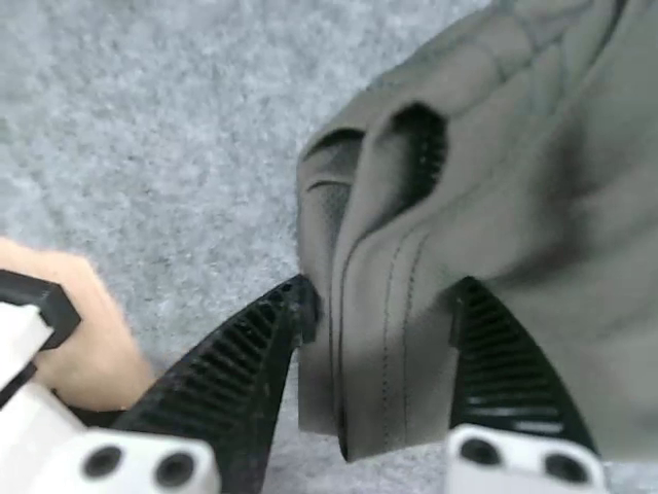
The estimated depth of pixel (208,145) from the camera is 0.102m.
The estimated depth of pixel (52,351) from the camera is 0.141m.
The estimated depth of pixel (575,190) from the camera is 0.103m.
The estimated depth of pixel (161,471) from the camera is 0.073m.
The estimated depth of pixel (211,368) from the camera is 0.096m.
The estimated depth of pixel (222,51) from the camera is 0.092m.
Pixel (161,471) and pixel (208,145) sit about 0.064m from each other.
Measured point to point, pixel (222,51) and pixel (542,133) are 0.067m apart.
